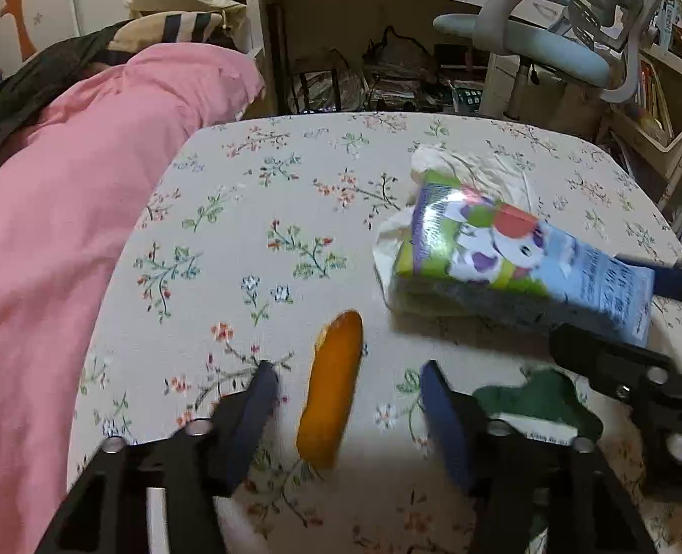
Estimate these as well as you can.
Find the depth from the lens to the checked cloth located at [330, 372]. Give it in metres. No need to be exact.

can't see any checked cloth

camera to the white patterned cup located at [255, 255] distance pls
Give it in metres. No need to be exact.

no white patterned cup visible

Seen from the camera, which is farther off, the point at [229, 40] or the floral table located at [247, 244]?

point at [229, 40]

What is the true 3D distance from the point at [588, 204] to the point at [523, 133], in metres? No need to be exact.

0.11

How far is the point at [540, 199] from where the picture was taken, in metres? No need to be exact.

0.20

